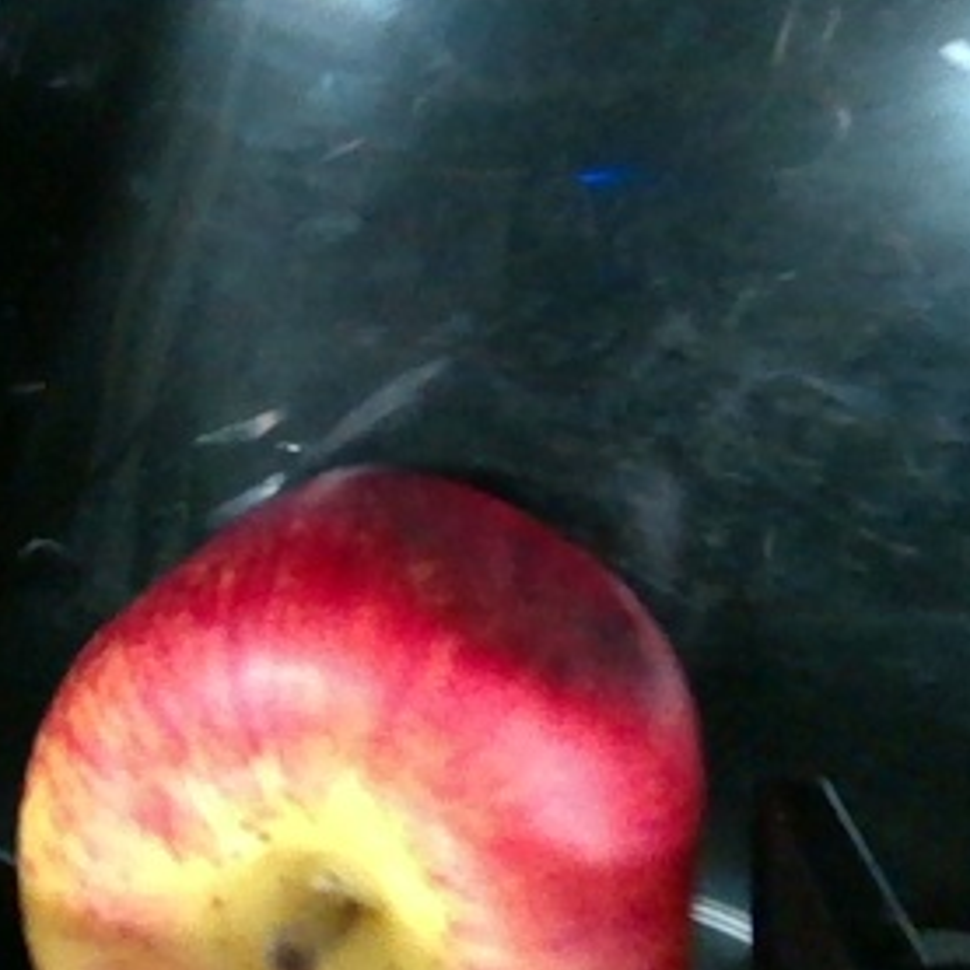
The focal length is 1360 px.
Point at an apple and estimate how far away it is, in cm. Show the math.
Location: (365, 803)
Edges: (19, 821), (698, 821)
Size in the image = 698 − 19 = 679 px
True size ≈ 6.5 cm
Depth = focal length × true size / size in the image = 1360 × 6.5 / 679 = 13.0 cm
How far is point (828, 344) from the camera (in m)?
0.172
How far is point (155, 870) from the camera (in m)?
0.123
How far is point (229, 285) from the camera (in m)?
0.183
